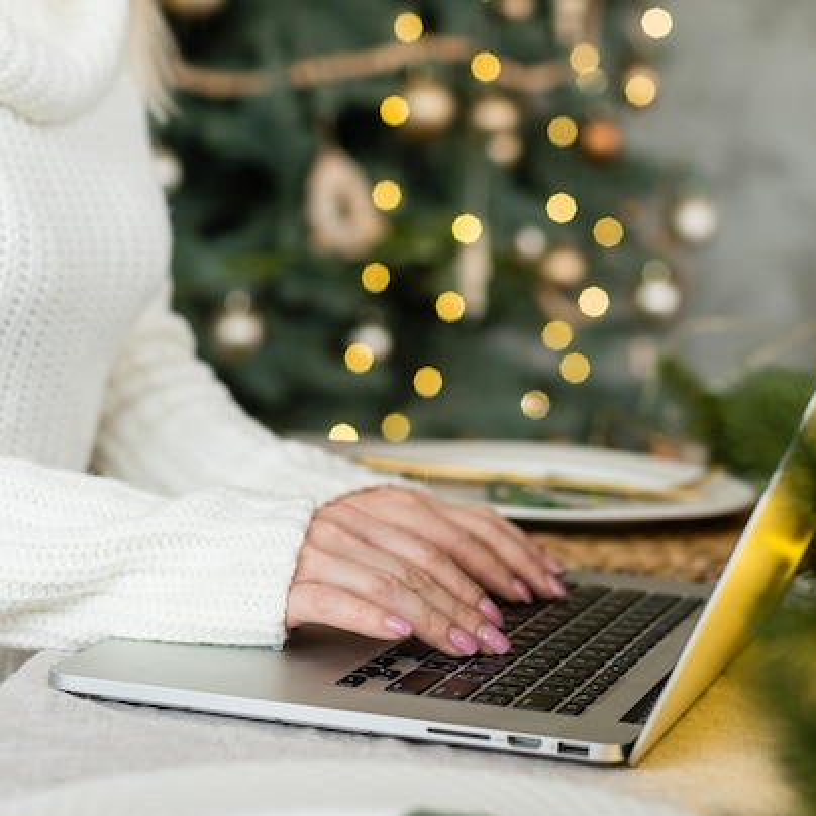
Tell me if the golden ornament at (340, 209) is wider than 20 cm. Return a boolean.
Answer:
false
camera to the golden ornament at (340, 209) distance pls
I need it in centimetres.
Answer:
256.0 cm
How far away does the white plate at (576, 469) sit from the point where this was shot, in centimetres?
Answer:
133.2 cm
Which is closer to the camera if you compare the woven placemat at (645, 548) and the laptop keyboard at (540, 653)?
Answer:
the laptop keyboard
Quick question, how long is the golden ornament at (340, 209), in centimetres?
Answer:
12.3 cm
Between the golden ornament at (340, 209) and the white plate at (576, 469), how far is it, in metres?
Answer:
1.287 m
